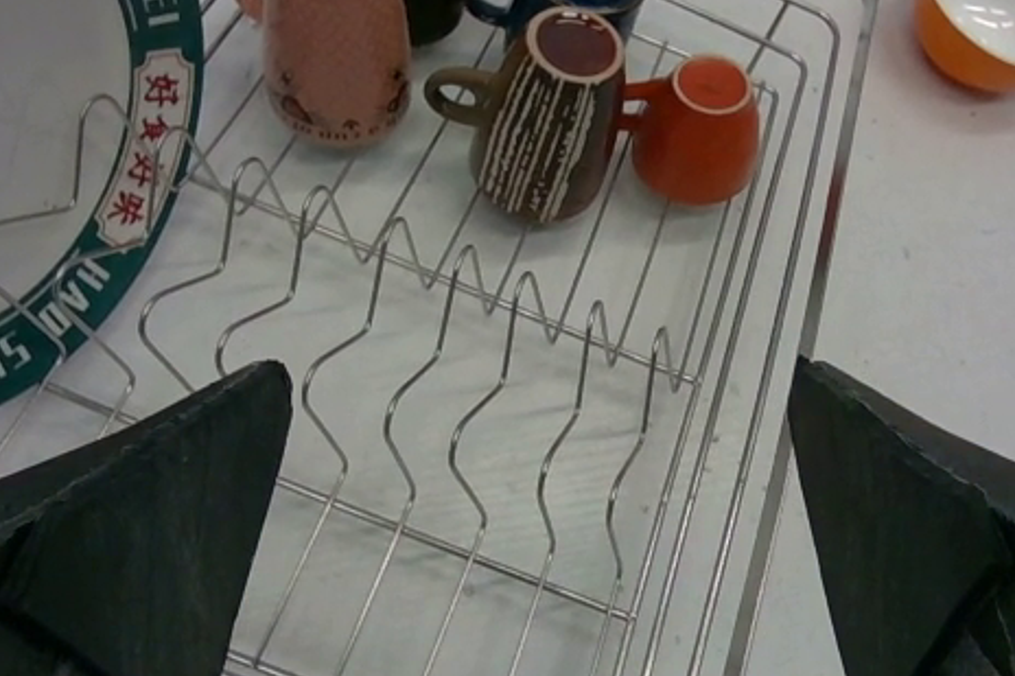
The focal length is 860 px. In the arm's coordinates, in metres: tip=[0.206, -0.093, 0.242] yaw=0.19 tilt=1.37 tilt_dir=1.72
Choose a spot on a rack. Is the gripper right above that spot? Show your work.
Rack: at (493, 583)
Spot straight below the gripper: (434, 623)
Gap right in the image ~ 0.023 m
Gap up in the image ~ 0.017 m
Image right, in the arm's axes = (cos(yaw), sin(yaw)) = (cos(0.19), sin(0.19)) = (0.982, 0.189)
Image up, in the arm's axes = (-sin(yaw), cos(yaw)) = (-0.189, 0.982)
Move = gap right * image right + gap up * image up = 0.023 * (0.982, 0.189) + 0.017 * (-0.189, 0.982) = (0.019, 0.021) m
New position = tip + move = (0.206, -0.093) + (0.019, 0.021) = (0.225, -0.072) m
Distance to move = sqrt(0.019**2 + 0.021**2) = 0.028 m
Lined up (within 0.02 m)? 0.028 >= 0.02, so no
